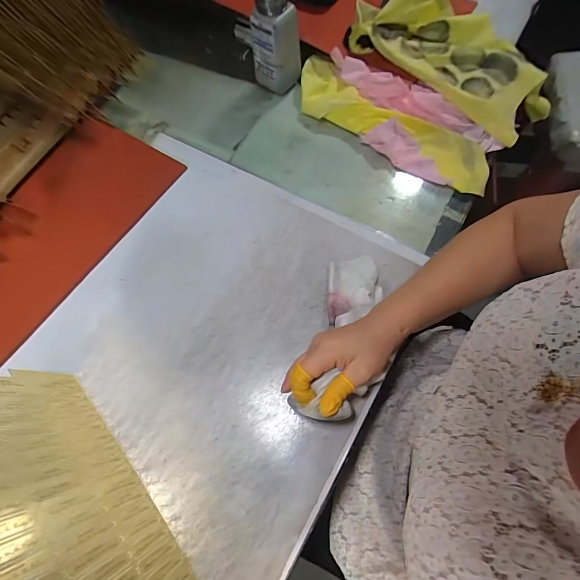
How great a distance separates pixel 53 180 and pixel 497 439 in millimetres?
608

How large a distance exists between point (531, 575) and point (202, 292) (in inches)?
14.64

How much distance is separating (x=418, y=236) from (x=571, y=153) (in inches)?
24.86

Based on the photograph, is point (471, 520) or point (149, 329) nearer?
point (471, 520)

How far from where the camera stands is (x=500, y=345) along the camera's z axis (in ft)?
0.83

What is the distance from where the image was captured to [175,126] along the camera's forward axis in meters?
0.56

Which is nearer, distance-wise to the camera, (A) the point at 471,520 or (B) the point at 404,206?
(A) the point at 471,520

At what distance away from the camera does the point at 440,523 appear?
201 millimetres

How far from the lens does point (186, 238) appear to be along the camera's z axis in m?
0.47

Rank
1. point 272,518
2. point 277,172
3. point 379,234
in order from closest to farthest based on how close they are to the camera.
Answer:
point 272,518 → point 379,234 → point 277,172

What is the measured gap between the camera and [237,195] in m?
0.49

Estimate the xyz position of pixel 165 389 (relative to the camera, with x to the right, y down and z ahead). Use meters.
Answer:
(-0.136, 0.108, 0.399)

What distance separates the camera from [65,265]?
1.653 feet

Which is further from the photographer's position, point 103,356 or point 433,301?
point 103,356

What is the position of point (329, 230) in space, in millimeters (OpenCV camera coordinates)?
(50, -75, 465)

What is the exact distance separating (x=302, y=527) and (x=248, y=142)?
47.8cm

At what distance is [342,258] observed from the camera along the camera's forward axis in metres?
0.45

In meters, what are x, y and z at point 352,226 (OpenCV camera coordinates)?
(0.079, -0.081, 0.465)

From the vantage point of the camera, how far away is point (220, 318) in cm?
43.0

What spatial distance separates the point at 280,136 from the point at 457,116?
244 mm

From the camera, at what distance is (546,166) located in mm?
919

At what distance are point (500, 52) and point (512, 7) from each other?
9.5 cm

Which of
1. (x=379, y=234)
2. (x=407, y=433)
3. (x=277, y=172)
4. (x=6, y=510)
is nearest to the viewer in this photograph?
(x=6, y=510)
